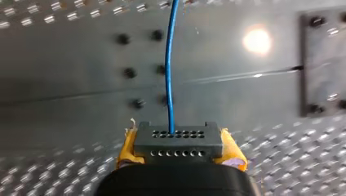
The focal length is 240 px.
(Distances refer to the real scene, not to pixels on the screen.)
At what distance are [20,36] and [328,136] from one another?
306 mm

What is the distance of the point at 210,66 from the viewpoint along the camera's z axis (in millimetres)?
227

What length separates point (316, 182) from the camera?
264mm

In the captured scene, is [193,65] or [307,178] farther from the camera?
[307,178]

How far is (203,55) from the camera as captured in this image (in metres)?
0.224

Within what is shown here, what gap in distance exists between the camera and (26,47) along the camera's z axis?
0.217m

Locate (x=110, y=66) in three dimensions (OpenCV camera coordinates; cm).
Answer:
(-5.8, -3.5, 22.4)

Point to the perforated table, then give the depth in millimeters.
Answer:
(257,40), 223 millimeters

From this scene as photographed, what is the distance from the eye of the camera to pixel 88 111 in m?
0.235

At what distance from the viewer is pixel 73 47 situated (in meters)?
0.219

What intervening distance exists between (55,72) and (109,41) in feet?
0.190

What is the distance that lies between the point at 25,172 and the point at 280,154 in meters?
0.262

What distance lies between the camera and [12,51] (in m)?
0.218

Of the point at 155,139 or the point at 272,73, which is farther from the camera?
the point at 272,73

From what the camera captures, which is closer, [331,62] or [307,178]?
[331,62]

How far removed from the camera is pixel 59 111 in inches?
9.23

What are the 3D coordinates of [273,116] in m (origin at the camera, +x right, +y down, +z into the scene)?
(0.098, 0.011, 0.243)

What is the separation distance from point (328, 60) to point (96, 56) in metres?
0.211
